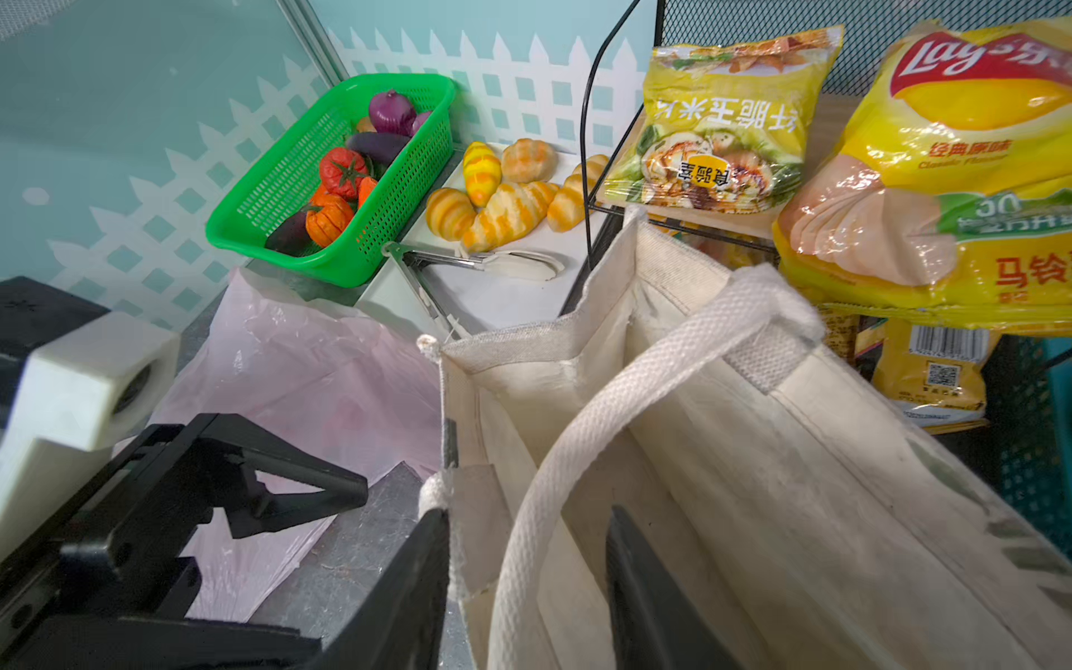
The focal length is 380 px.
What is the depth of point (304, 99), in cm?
69.7
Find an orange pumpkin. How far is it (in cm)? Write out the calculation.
Position in the image: (329, 215)
Endpoints: (311, 238), (339, 196)
Span in the image = √((339 - 311)² + (238 - 196)²) = 50 px
Actual span ≈ 7.1 cm
Depth = focal length · actual span / span in the image = 380 · 7.1 / 50 = 54.0 cm
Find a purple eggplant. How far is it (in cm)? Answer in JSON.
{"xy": [381, 145], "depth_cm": 59.5}
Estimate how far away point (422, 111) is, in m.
0.608
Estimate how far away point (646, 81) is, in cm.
28.1
